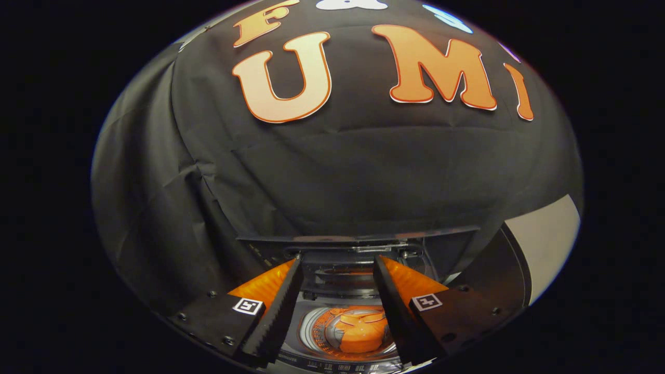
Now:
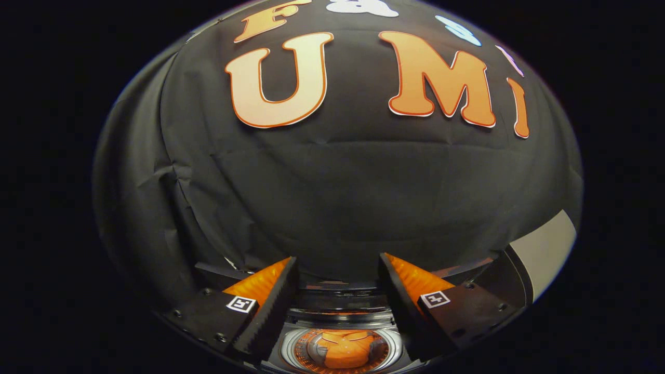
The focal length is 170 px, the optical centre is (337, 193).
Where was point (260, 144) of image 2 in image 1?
[277, 137]
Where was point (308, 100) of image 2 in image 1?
[316, 95]
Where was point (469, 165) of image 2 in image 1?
[474, 147]
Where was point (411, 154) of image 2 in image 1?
[416, 137]
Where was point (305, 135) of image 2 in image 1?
[318, 126]
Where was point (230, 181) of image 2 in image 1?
[252, 173]
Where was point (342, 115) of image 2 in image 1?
[348, 106]
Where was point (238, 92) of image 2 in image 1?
[249, 92]
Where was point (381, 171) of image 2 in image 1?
[390, 154]
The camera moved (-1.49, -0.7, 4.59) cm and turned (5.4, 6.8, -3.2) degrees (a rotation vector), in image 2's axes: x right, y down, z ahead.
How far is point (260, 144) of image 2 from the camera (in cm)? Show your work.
Same point in image 1: (277, 137)
Lens distortion: too large to triangulate
Depth ≈ 41.3 cm
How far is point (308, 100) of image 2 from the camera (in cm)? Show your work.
Same point in image 1: (316, 95)
Lens distortion: too large to triangulate
Depth ≈ 33.9 cm
